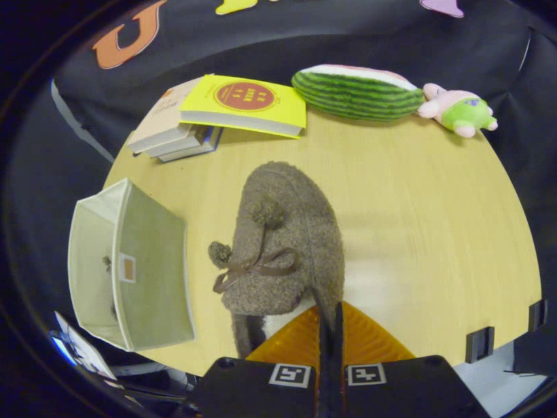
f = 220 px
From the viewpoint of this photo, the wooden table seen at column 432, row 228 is 32.6 cm away.
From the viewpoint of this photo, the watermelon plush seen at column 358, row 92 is 37.5 cm away.
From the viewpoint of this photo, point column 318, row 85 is 40.8 cm away.
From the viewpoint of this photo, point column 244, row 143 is 50.3 cm away.
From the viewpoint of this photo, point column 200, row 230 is 41.3 cm away.
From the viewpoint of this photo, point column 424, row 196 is 35.9 cm away.
